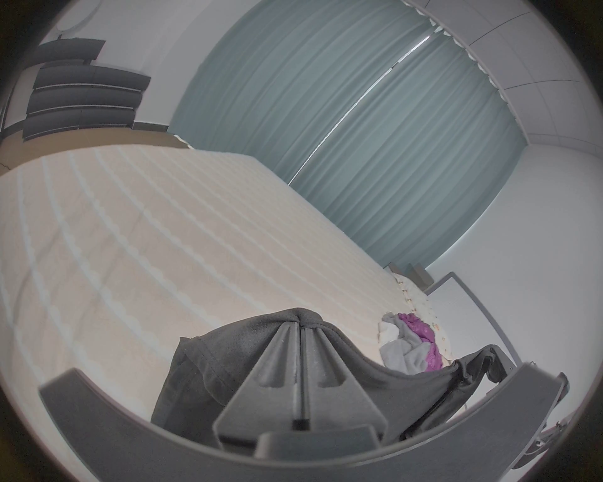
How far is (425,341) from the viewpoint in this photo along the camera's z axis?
0.396 metres

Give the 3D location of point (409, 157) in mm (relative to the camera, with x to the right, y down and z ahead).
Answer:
(945, -728, 1160)

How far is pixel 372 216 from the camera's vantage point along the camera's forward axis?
4.711ft

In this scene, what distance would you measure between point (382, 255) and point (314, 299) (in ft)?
4.662

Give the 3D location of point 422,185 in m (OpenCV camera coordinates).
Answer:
(1.110, -0.507, 1.227)

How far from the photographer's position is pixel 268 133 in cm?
128.0

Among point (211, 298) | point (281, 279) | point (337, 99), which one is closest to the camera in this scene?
point (211, 298)

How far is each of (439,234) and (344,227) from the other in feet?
3.403

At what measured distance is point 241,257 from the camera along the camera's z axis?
346mm

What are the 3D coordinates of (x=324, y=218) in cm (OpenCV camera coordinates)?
(17.0, -15.8, 114.1)

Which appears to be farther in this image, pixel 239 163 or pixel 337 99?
pixel 337 99

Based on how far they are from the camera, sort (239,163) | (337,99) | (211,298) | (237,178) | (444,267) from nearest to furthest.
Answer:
(211,298) < (237,178) < (239,163) < (337,99) < (444,267)

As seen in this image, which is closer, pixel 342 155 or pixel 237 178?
pixel 237 178

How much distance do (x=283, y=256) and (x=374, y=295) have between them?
513 millimetres

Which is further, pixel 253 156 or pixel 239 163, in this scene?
pixel 253 156

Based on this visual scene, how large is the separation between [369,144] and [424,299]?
1.357 meters

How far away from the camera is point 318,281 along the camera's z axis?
1.583ft

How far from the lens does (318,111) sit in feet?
3.752

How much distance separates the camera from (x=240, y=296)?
27.4 cm

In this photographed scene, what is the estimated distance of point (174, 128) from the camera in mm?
1345

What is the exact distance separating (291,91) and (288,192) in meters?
0.974

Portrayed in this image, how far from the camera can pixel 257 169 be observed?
3.107 ft

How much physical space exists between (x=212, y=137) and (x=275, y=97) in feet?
2.429
